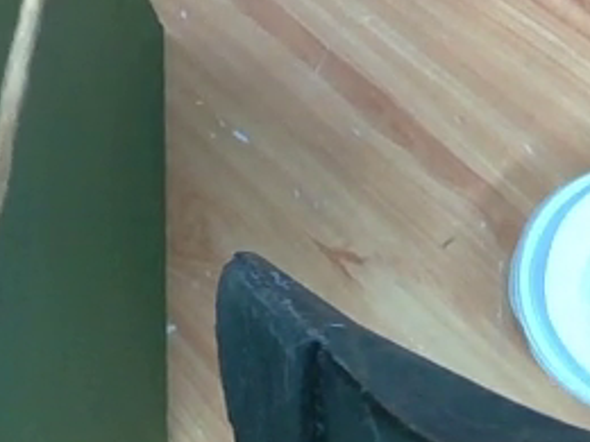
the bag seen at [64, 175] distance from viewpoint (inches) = 11.0
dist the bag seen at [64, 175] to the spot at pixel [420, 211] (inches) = 9.1
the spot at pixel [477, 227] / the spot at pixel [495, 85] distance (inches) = 2.7
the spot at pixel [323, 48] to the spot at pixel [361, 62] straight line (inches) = 0.8
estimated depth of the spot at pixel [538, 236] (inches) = 14.8
